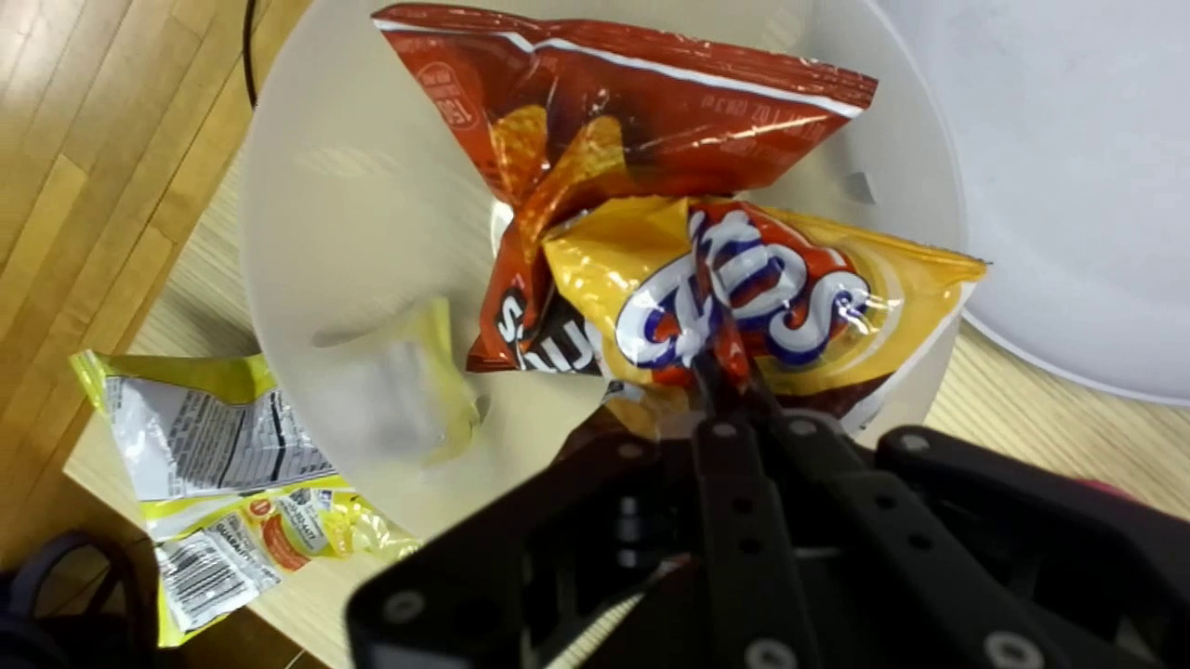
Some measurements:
How wide should I open the fingers to get around the orange snack bag near (820, 298)?
A: 1.6 in
B: 0.7 in

A

real length of the orange snack bag near (820, 298)?
A: 6.1 in
B: 3.5 in
C: 10.6 in

B

